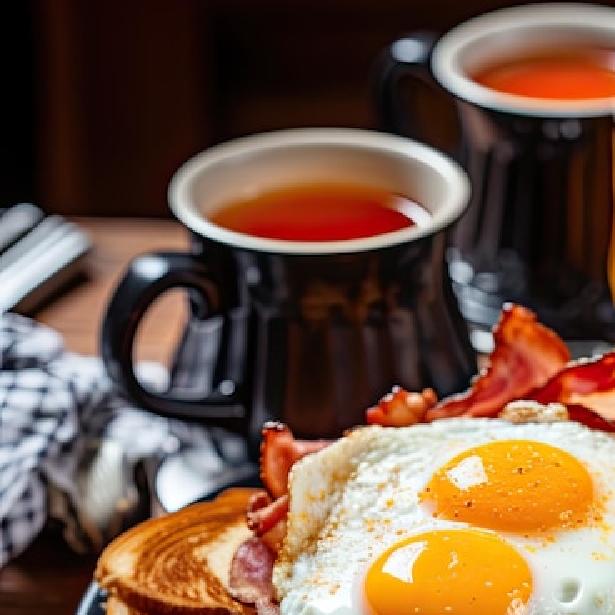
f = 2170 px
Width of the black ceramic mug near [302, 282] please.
109 mm.
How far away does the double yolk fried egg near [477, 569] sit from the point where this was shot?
616 mm.
